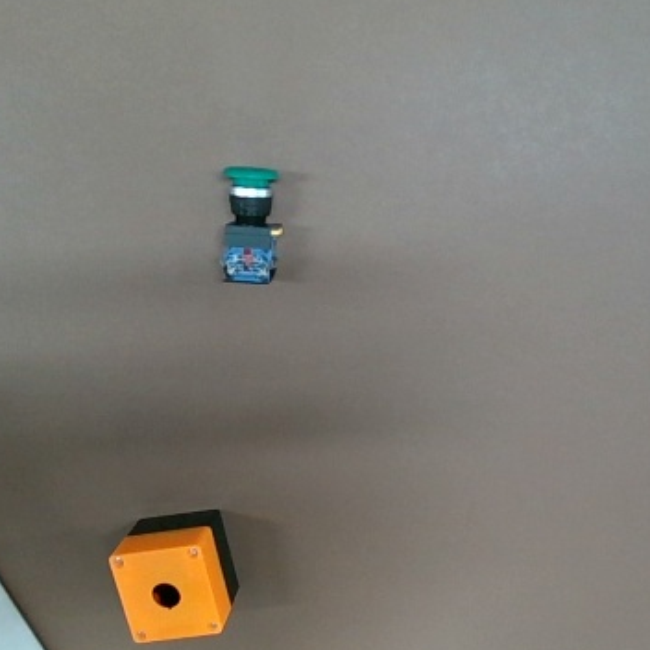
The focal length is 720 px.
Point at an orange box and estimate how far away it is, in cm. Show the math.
Position in the image: (174, 573)
Opposite edges: (165, 515), (183, 638)
Apparent size = √((183 − 165)² + (638 − 515)²) = 124 px
True size ≈ 9.9 cm
Depth = focal length × true size / apparent size = 720 × 9.9 / 124 = 57.5 cm
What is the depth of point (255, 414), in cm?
56.6
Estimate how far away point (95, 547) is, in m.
0.60
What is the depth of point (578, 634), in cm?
62.5
